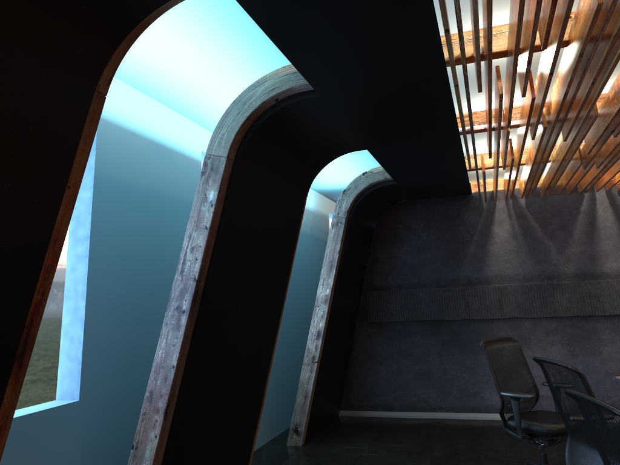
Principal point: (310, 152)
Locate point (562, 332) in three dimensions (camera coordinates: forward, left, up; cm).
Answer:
(712, -339, -241)

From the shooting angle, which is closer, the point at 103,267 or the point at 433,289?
the point at 103,267

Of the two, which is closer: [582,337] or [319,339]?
[319,339]

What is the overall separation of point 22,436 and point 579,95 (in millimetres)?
4292

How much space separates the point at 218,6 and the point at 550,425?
422 cm

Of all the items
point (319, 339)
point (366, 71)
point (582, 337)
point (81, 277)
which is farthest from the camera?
point (582, 337)

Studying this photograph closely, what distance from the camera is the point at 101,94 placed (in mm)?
2518

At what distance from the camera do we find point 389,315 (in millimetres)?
7862

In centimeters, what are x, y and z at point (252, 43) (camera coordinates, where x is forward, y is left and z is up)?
(405, 44, 83)

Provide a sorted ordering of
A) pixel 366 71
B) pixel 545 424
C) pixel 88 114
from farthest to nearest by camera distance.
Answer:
pixel 545 424 > pixel 366 71 > pixel 88 114

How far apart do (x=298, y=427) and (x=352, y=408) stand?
1674mm

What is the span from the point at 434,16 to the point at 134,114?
301 centimetres

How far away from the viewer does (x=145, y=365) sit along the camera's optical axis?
4.44m

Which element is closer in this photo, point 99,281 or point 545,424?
point 99,281

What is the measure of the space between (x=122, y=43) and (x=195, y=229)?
154 centimetres

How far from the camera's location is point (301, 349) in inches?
315

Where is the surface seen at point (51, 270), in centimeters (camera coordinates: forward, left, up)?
(237, 116, -52)

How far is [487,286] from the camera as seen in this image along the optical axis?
24.7 ft

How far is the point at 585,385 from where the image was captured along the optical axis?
3.13m

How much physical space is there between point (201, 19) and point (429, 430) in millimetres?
5846

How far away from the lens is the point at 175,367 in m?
3.46

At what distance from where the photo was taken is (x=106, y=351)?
4.02 meters

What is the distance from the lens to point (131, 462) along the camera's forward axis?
134 inches
